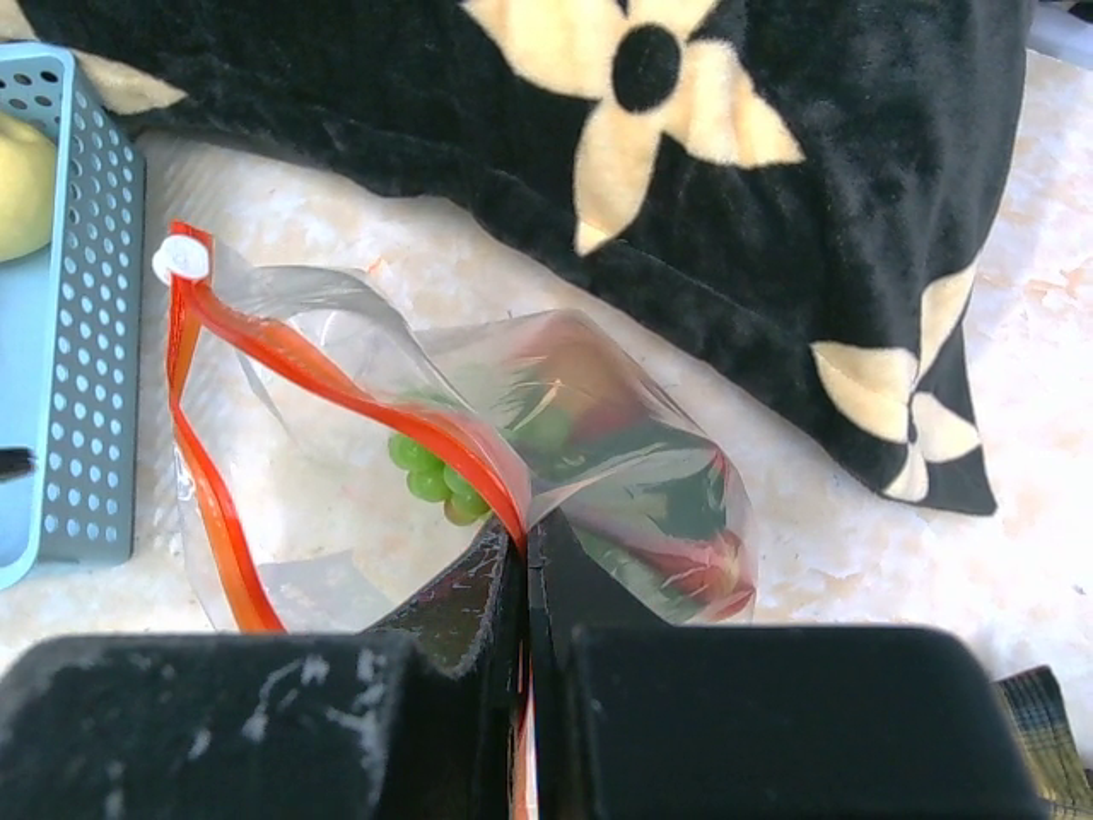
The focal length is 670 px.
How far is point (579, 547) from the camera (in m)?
0.11
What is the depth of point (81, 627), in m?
0.36
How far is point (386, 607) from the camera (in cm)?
36.1
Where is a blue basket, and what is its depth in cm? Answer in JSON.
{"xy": [70, 298], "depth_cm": 33.7}
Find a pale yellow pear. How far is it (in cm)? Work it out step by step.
Pixel: (28, 154)
Edge pixels: (28, 125), (28, 253)
Apparent span = 253 − 125 = 128 px
True span ≈ 7.3 cm
Distance from the camera = focal length × true span ÷ apparent span = 670 × 7.3 ÷ 128 = 38.2 cm
